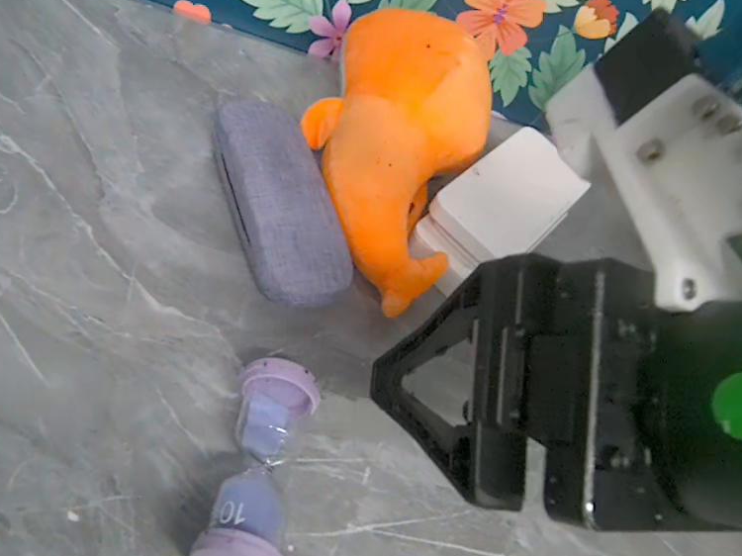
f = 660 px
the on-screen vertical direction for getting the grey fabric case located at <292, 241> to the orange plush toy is up
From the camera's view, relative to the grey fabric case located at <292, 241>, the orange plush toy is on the right.
